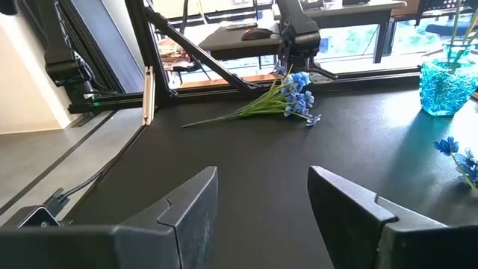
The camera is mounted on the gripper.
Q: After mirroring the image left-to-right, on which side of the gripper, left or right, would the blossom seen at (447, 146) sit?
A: Left
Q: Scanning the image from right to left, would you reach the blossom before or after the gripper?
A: Before
